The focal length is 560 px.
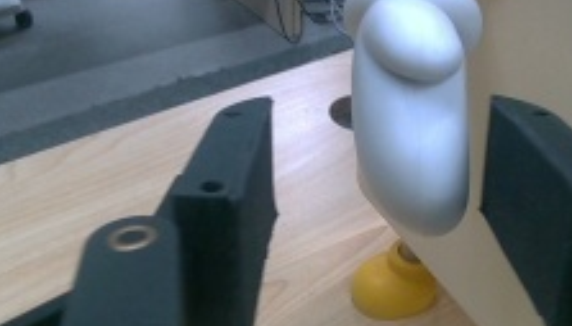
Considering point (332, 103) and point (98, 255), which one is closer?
point (98, 255)

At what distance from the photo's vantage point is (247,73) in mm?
1590

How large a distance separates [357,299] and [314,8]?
5.599ft

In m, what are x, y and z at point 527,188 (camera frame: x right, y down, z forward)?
(0.038, 0.004, 0.085)

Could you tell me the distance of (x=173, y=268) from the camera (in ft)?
0.214

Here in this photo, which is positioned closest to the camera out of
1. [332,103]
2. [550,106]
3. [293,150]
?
[550,106]

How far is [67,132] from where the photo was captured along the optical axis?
1383mm

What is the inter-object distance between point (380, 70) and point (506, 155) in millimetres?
36

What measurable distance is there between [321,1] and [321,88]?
5.115 feet

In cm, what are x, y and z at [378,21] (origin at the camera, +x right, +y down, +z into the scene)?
(2.0, -3.0, 11.6)

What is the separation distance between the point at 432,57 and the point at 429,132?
0.015 metres

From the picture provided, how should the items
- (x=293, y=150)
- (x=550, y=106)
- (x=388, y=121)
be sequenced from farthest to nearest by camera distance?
(x=293, y=150) → (x=550, y=106) → (x=388, y=121)

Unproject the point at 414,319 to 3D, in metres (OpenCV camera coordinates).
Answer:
(0.067, 0.080, 0.291)

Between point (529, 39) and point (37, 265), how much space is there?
0.286 m

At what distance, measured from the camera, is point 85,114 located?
144.5 cm

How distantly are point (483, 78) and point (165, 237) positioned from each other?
11.4 centimetres

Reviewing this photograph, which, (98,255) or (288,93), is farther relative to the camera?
(288,93)

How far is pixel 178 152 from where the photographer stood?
0.396 meters

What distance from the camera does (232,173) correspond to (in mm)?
79

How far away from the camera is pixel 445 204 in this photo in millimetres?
101

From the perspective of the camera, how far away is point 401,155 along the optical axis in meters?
0.113

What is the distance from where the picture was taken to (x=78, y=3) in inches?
75.57

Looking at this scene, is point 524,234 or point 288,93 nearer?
point 524,234
